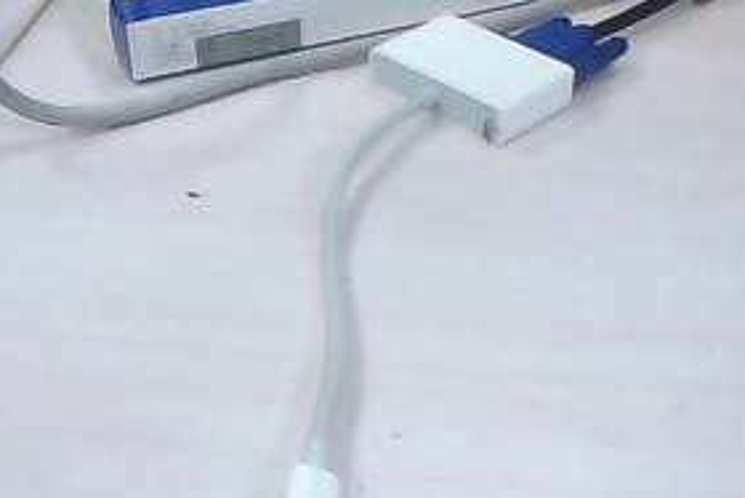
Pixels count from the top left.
**Which side should I shove the small white adapter near [493, 83] from, left or right, so it slides out of the frame across the more distant side edge?**
right

**Which half of the photo would you search to find the small white adapter near [493, 83], right or left?**
right

